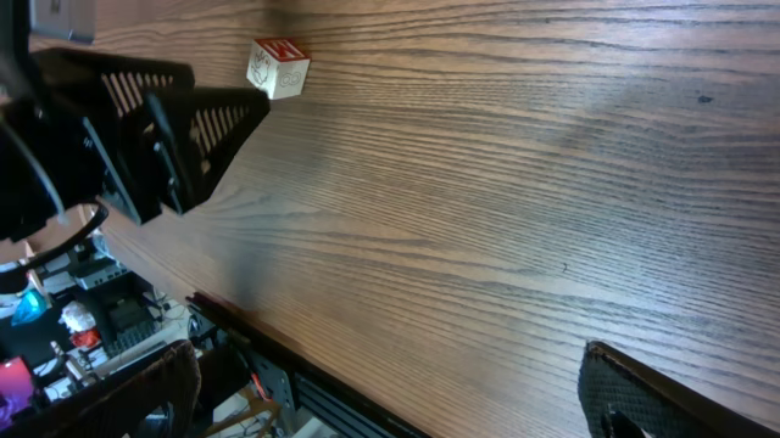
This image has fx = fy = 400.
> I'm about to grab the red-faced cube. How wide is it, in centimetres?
4.0 centimeters.
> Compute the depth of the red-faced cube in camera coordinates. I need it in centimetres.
26.6 centimeters.
